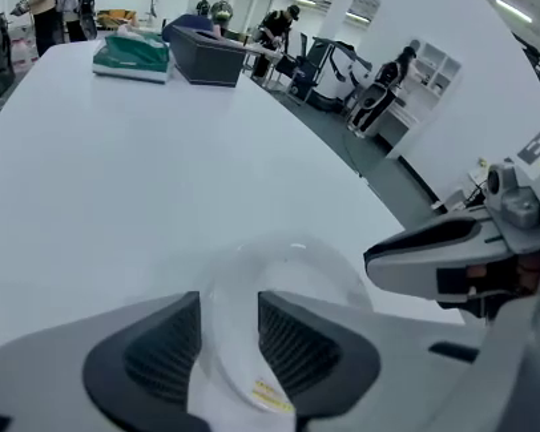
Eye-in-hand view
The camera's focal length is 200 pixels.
Q: From the camera's point of view, is point column 290, row 59 more than 1000 mm away?
A: yes
Q: How far back from the lens is point column 182, row 305, in millimetres? A rough figure will do. Tell me briefly.
A: It's about 95 mm away.
Q: Depth of point column 47, row 242 from the viewer, in millimetres? A rough figure will do. Tell me briefly.
A: I'd say 105 mm.
